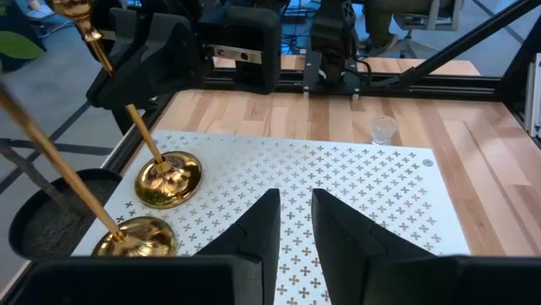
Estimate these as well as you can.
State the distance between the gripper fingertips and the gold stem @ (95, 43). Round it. 16 centimetres.
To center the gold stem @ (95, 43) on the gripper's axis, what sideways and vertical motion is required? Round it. 12 centimetres to the left / 6 centimetres up.
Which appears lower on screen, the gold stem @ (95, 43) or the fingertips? The fingertips.
